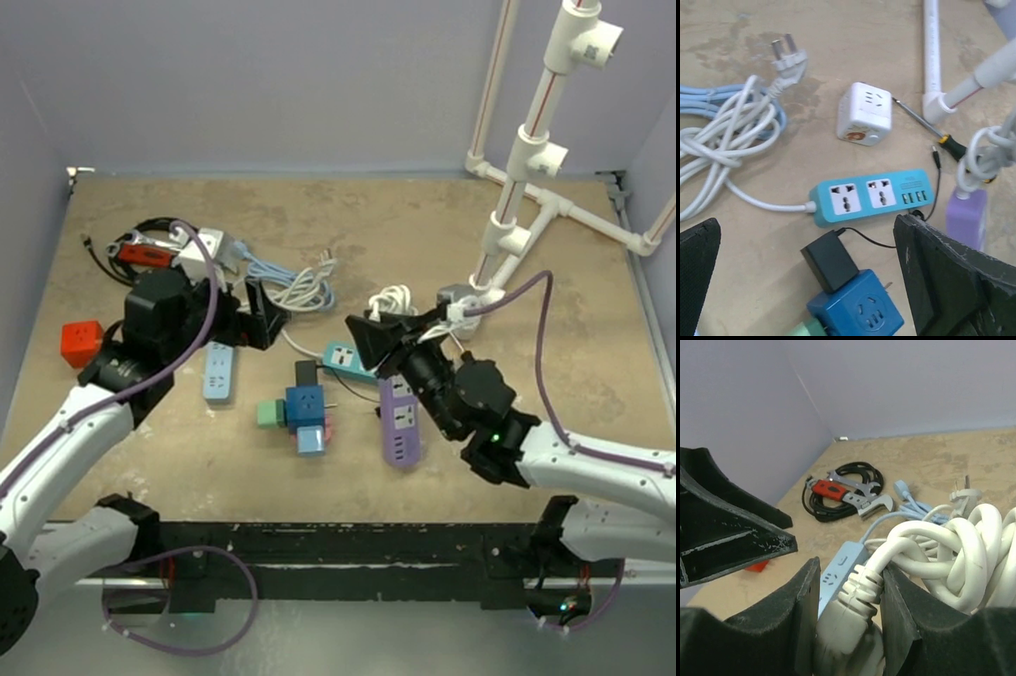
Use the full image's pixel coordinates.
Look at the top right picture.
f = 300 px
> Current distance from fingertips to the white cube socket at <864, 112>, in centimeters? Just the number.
24.1
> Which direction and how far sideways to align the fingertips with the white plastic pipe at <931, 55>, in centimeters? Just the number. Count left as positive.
-18.0
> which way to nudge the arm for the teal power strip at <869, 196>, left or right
right
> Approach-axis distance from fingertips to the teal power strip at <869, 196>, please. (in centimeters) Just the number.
13.5
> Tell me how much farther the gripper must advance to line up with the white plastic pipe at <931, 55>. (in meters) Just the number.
0.388
